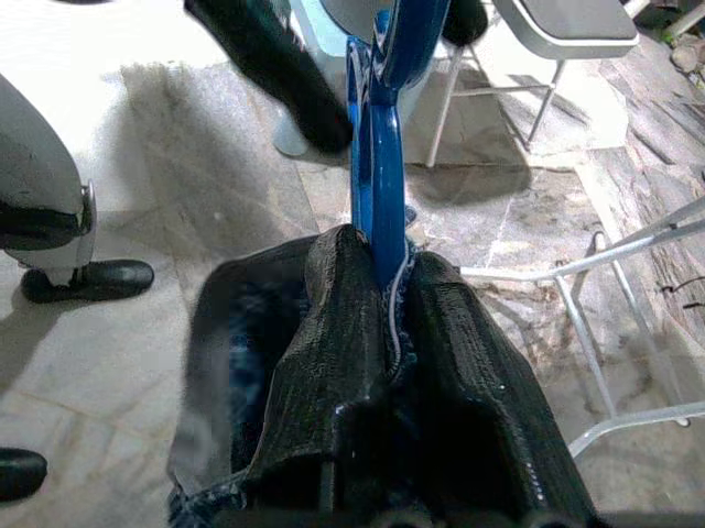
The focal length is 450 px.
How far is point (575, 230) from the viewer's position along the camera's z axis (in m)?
1.263

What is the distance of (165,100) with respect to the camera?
938 millimetres

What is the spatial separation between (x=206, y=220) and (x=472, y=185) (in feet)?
2.231

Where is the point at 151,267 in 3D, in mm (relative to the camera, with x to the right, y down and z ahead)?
(-356, 17, 792)

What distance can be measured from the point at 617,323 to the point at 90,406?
4.019 feet

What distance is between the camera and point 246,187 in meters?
0.930

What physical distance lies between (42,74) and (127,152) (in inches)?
9.05

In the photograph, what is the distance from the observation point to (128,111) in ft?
2.957

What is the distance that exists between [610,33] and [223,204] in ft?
2.937

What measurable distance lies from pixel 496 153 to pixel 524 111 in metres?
0.237

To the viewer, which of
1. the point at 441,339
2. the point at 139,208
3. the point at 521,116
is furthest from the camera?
the point at 521,116

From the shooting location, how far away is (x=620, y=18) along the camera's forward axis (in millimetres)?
999

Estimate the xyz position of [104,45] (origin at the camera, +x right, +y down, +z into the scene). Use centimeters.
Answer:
(-52.5, -45.1, 94.4)

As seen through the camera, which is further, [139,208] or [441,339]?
[139,208]

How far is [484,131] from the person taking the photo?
49.85 inches

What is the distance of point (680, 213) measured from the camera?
0.827 metres

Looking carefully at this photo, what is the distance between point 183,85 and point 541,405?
41.81 inches

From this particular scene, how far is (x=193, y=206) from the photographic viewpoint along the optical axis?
87.6 centimetres

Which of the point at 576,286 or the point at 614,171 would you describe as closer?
the point at 576,286

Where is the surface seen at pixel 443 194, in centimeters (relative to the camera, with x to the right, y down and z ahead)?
(23.1, -16.1, 112.1)

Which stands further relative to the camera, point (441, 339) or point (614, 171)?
point (614, 171)

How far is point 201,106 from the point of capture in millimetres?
961

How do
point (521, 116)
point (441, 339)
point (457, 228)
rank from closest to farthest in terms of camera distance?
point (441, 339), point (457, 228), point (521, 116)
